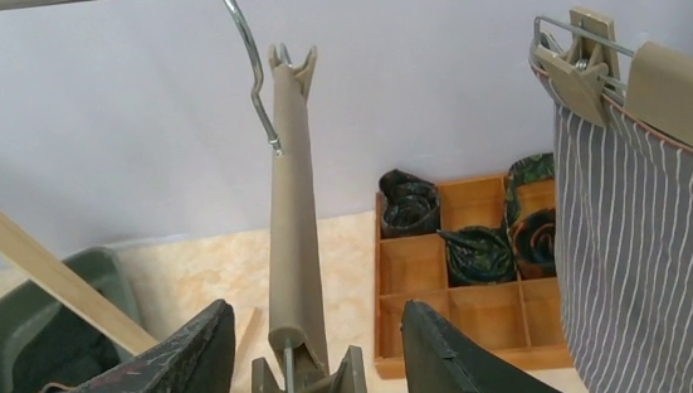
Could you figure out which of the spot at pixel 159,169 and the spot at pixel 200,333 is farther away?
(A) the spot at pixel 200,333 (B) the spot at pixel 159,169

B

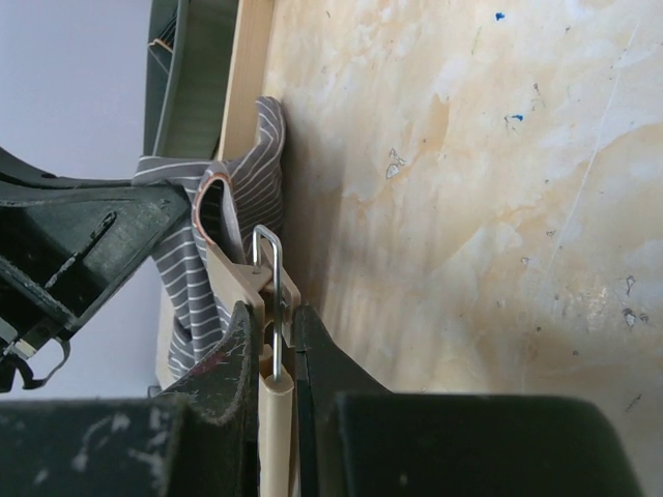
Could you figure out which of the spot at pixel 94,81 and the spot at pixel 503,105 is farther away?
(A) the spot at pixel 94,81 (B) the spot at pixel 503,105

A

